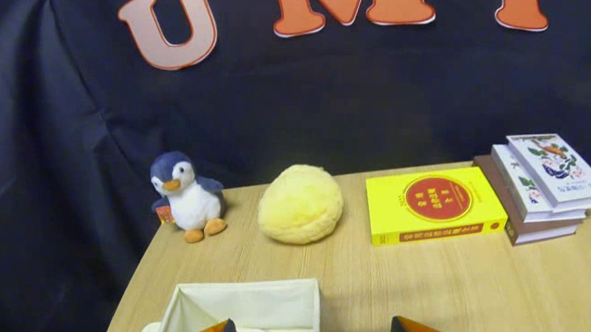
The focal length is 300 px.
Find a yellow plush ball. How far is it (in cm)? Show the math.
Position in the image: (301, 204)
Edge pixels: (257, 204), (343, 204)
Apparent size = 343 - 257 = 86 px
True size ≈ 16.1 cm
Distance = focal length · true size / apparent size = 300 · 16.1 / 86 = 56.2 cm
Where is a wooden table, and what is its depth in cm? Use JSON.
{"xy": [500, 293], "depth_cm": 39.0}
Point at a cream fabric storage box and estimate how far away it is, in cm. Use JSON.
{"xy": [265, 304], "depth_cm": 35.2}
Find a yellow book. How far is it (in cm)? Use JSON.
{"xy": [434, 204], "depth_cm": 53.7}
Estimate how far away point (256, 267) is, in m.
0.562
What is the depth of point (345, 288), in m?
0.480
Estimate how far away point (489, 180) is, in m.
0.551
